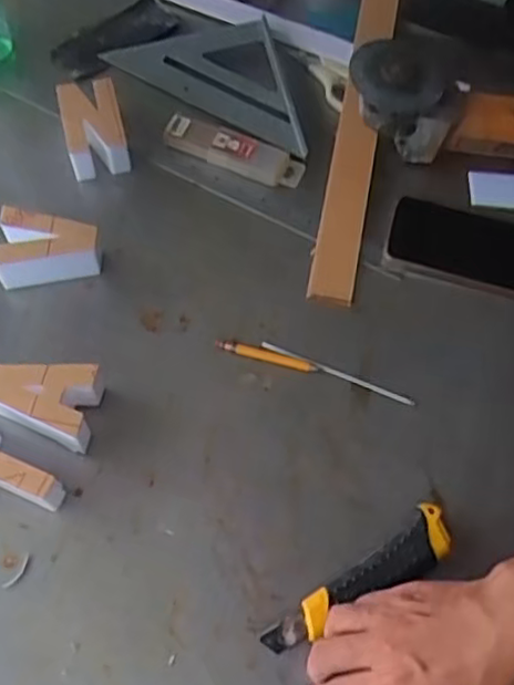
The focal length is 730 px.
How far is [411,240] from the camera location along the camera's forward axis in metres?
0.665

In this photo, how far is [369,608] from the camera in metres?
0.486

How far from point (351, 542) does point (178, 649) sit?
14.8cm

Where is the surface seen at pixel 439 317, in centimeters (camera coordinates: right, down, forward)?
(16.6, -2.3, 65.7)

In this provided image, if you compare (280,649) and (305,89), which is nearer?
(280,649)

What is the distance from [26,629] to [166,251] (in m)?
0.332

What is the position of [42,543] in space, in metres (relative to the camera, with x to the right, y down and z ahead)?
(-0.161, 0.151, 0.555)

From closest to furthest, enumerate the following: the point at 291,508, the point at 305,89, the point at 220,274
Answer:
the point at 291,508 < the point at 220,274 < the point at 305,89

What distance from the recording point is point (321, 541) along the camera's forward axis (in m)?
0.563

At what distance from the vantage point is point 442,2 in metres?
0.791

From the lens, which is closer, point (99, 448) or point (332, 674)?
point (332, 674)

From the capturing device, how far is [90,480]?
579 mm

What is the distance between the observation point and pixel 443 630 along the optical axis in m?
0.446

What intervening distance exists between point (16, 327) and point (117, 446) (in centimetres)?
14.6

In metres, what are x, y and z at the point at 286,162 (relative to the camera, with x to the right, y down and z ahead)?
(0.029, -0.180, 0.717)

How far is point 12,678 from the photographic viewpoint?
514 millimetres

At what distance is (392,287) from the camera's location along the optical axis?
66.8 centimetres

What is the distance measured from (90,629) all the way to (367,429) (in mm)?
258

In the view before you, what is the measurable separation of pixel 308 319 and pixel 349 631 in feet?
0.889

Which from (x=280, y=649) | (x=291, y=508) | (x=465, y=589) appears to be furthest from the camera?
(x=291, y=508)

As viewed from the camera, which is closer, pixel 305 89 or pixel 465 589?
pixel 465 589

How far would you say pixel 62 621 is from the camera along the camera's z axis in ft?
1.739

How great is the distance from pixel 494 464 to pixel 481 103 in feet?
1.100
